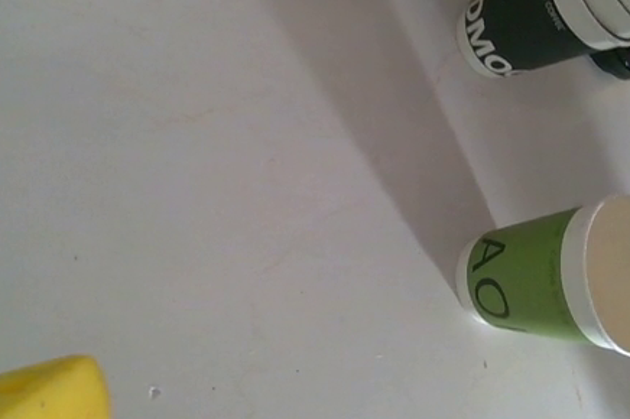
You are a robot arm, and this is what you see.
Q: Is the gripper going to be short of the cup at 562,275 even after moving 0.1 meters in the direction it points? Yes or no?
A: yes
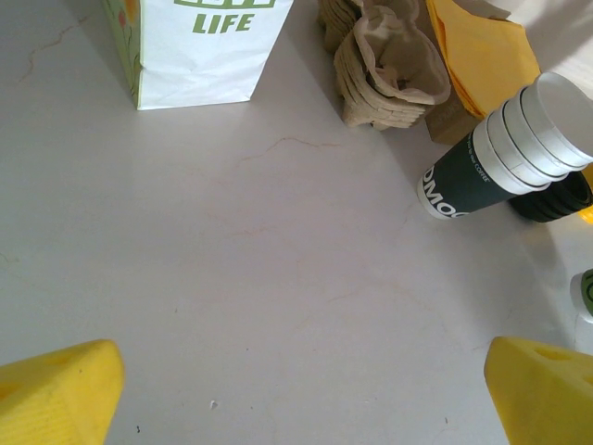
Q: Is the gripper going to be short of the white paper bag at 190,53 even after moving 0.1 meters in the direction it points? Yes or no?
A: yes
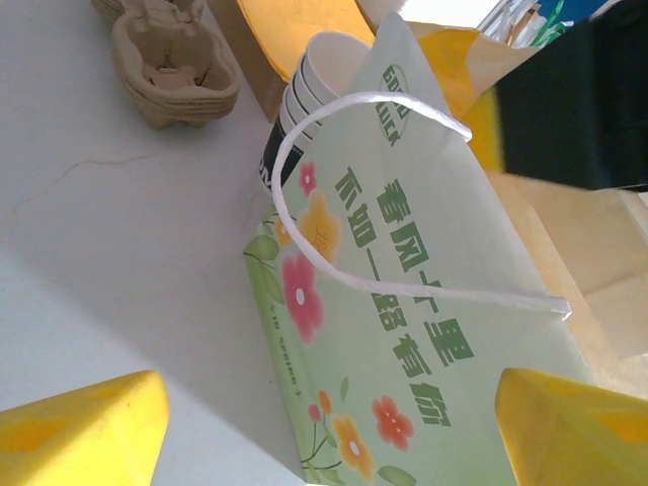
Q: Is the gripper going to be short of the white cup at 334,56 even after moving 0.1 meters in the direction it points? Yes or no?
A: yes
